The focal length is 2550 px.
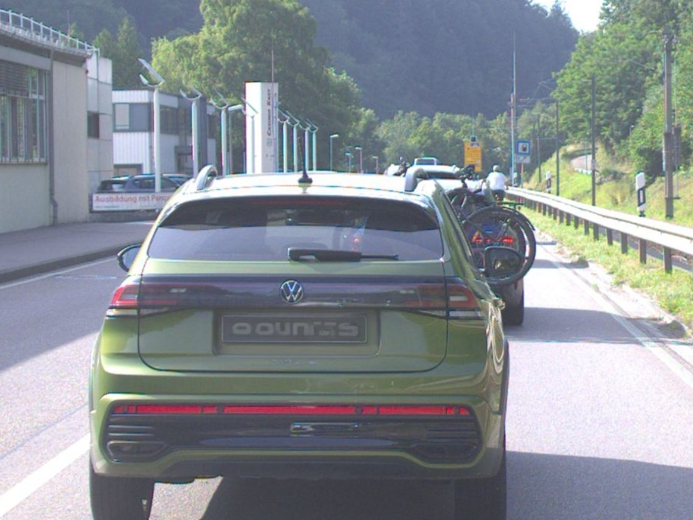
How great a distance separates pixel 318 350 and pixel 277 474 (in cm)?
49

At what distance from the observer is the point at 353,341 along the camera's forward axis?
965cm

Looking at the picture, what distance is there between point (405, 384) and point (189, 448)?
33.1 inches

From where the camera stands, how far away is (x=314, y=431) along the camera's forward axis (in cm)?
953

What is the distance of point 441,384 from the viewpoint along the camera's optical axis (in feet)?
31.5

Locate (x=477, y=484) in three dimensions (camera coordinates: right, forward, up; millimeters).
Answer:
(493, 9599, -839)

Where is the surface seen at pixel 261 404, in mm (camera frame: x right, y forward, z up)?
(-318, 9558, -534)

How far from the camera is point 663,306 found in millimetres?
28591

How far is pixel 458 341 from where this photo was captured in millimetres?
9657

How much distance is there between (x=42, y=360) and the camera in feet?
66.9

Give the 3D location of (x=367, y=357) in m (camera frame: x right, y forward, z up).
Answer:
(0.08, 9.58, -0.36)

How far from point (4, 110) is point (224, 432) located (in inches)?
1666

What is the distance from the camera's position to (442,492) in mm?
9558

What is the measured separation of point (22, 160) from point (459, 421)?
44355 mm

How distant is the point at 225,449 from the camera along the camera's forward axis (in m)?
9.56

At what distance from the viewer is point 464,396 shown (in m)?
9.75
